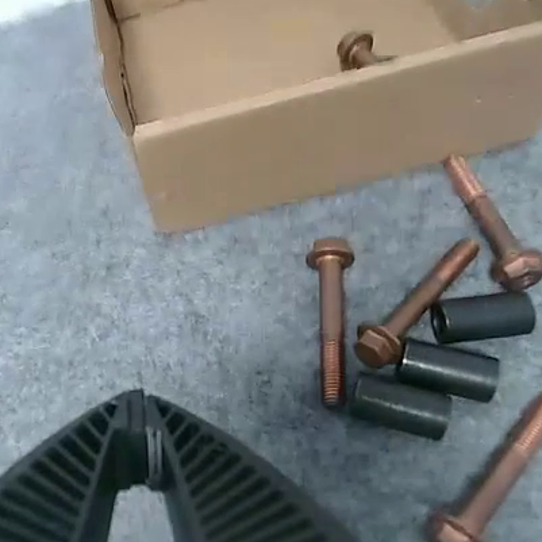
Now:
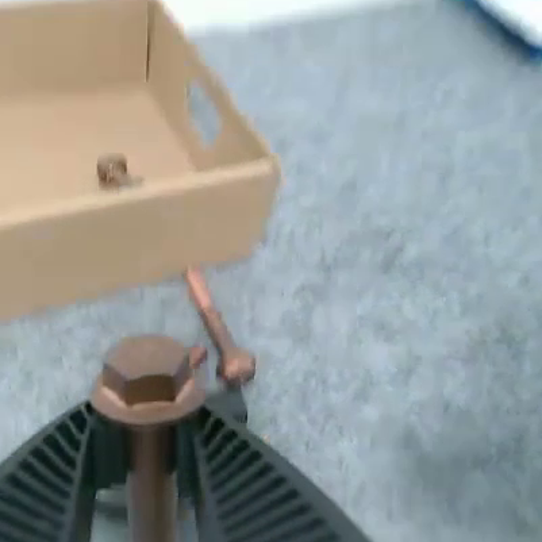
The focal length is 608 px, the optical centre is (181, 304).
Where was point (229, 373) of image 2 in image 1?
[510, 273]
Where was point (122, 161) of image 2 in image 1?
[368, 38]
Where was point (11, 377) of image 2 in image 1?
[253, 275]
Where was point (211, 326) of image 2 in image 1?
[483, 220]
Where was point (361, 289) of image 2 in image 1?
out of view
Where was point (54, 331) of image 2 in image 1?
[296, 228]
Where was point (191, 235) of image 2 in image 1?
[461, 112]
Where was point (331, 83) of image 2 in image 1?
out of view
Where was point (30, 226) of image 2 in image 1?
[281, 105]
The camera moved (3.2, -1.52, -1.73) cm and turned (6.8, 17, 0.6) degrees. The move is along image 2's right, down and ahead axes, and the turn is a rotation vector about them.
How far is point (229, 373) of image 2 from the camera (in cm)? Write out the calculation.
In image 1: (510, 273)
Lens distortion: small
With the camera's turn undone = (510, 273) rotated by (-6.8, -17, -0.6) degrees = (304, 343)
Disparity in x = 304 − 229 = 75 px
Pixels from centre = 304 − 181 = 123 px
Depth = (focal length × move right − pixels from centre × move ahead) / disparity = (608 × 3.2 − 123 × (-1.73)) / 75 = (1945.6 − (-212.79)) / 75 = 2158.39 / 75 = 28.8 cm
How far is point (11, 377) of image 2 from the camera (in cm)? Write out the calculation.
In image 1: (253, 275)
Lens distortion: small
With the camera's turn undone = (253, 275) rotated by (-6.8, -17, -0.6) degrees = (71, 348)
Disparity in x = 71 − 11 = 60 px
Pixels from centre = 71 − 181 = -110 px
Depth = (focal length × move right − pixels from centre × move ahead) / disparity = (608 × 3.2 − (-110) × (-1.73)) / 60 = (1945.6 − 190.3) / 60 = 1755.3 / 60 = 29.3 cm
